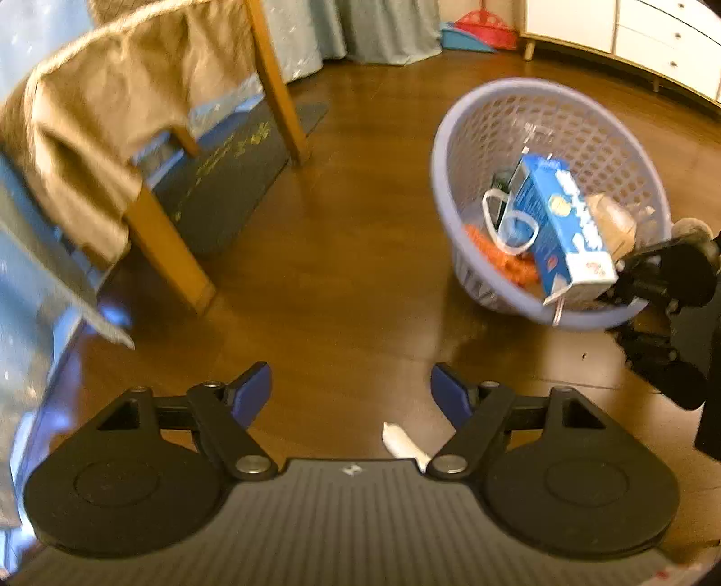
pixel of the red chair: Not in the image.
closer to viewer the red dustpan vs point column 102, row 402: point column 102, row 402
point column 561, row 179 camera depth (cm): 21.7
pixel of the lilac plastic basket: column 456, row 134
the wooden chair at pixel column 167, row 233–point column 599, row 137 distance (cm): 53.2
